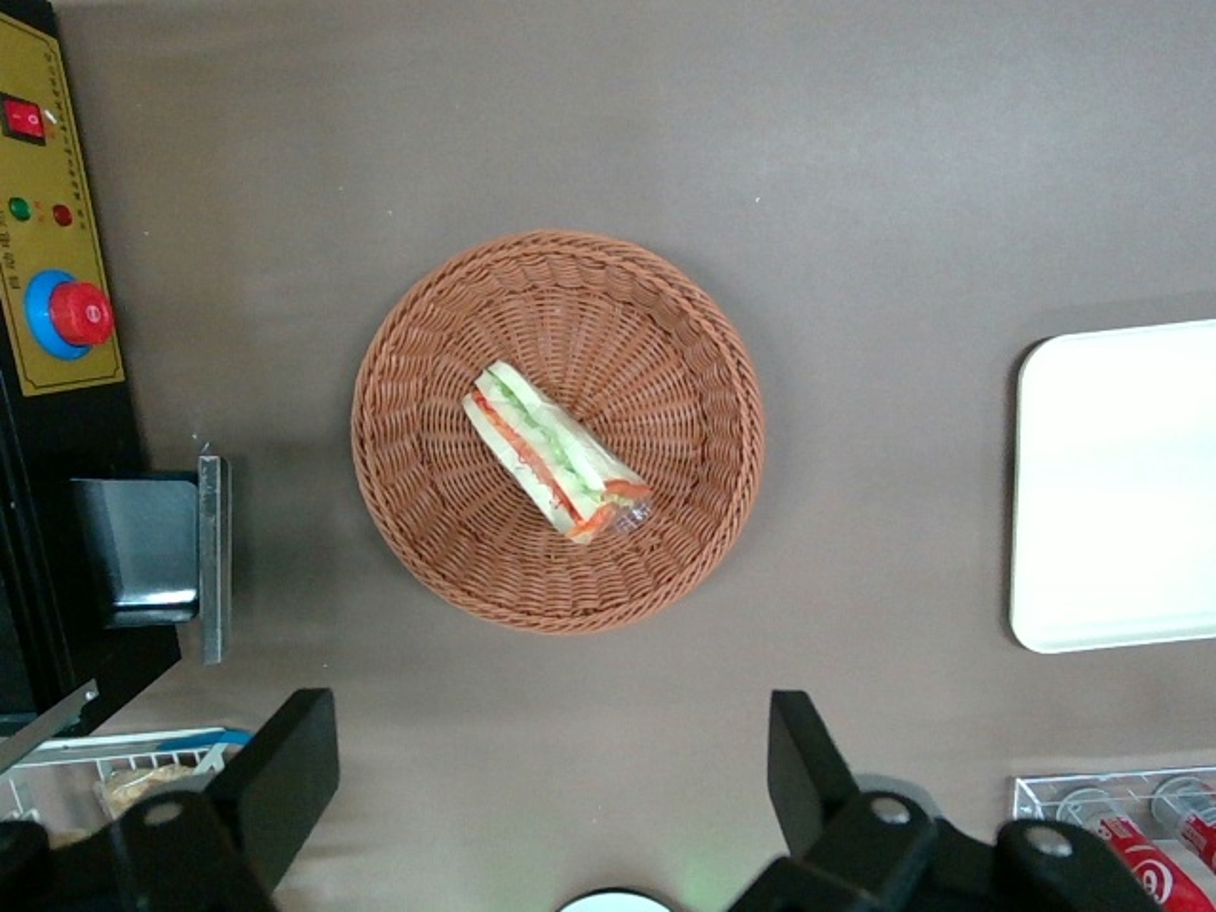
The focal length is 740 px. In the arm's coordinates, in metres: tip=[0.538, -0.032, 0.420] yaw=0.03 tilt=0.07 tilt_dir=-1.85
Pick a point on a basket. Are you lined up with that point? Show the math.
Basket: at (597, 318)
Going straight down, the gripper lands at: (604, 414)
Error right in the picture ~ -0.003 m
Error up in the picture ~ 0.070 m
Picture right, in the arm's axes = (cos(yaw), sin(yaw)) = (cos(0.03), sin(0.03)) = (1.000, 0.030)
Picture up, in the arm's axes = (-sin(yaw), cos(yaw)) = (-0.030, 1.000)
Move = error right * picture right + error up * picture up = -0.003 * (1.000, 0.030) + 0.070 * (-0.030, 1.000) = (-0.005, 0.070) m
Goal = tip + move = (0.538, -0.032) + (-0.005, 0.070) = (0.533, 0.038) m
Length of the move = sqrt((-0.005)**2 + 0.070**2) = 0.070 m
Lined up (within 0.02 m)? 0.070 >= 0.02, so no
